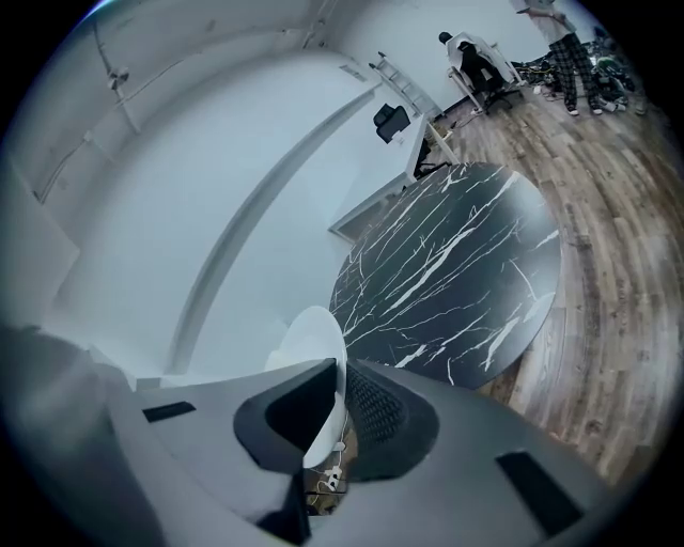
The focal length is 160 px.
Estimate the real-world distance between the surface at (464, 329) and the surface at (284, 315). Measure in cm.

131.3 cm.

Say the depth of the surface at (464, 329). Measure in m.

0.235 m.

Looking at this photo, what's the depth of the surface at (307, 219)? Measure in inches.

57.5 in.

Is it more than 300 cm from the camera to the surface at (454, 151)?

No.

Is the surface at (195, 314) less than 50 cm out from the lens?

No.

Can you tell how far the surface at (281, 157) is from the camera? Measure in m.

1.269 m.

